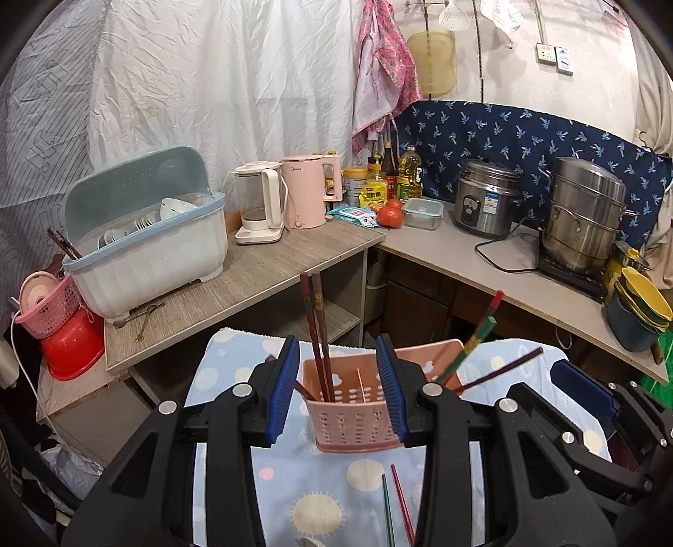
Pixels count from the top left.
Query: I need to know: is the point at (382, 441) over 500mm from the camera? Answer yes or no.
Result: no
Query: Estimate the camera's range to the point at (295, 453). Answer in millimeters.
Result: 292mm or so.
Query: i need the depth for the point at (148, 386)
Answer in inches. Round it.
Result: 17in, roughly.
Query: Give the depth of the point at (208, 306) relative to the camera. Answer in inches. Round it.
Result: About 19in from the camera.
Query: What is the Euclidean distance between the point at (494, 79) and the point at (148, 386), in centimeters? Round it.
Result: Roughly 167cm in a straight line.
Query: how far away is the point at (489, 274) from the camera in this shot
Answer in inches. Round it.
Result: 25in or so.
